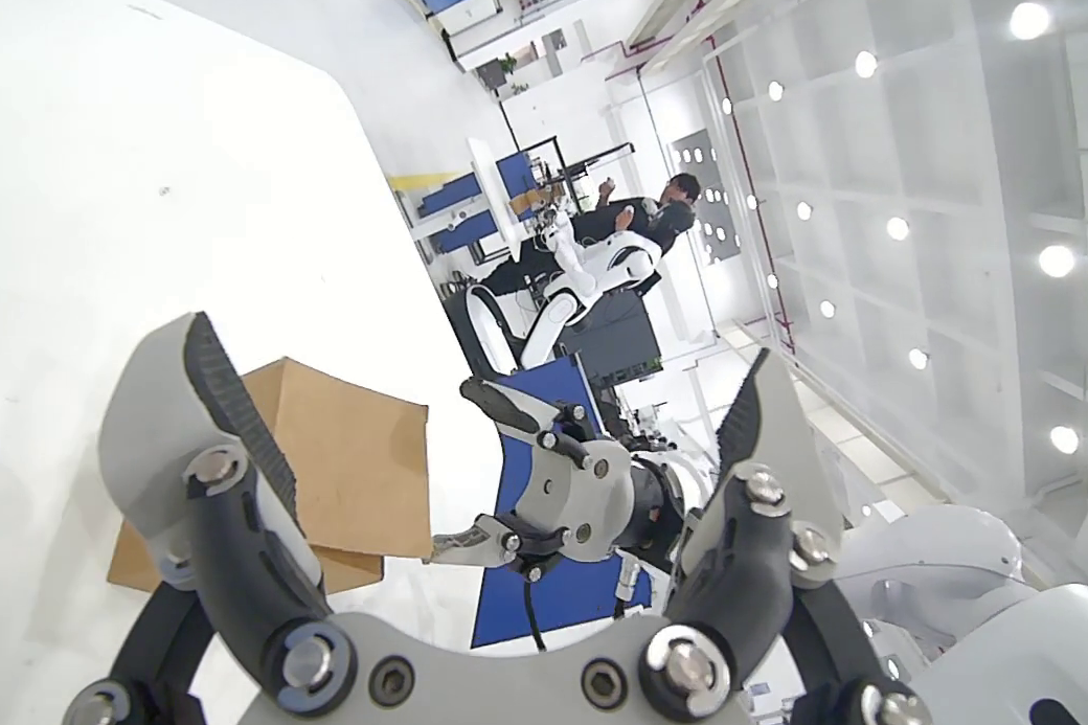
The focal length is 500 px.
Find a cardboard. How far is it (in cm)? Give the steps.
Pixel: (353, 446)
Edges: (327, 374), (399, 555)
Apparent size = √((399 − 327)² + (555 − 374)²) = 195 px
Actual size ≈ 8.8 cm
Distance = focal length × actual size ÷ apparent size = 500 × 8.8 ÷ 195 = 22.6 cm
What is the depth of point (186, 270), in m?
0.295
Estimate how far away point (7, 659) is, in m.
0.151
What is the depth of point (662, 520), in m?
0.320
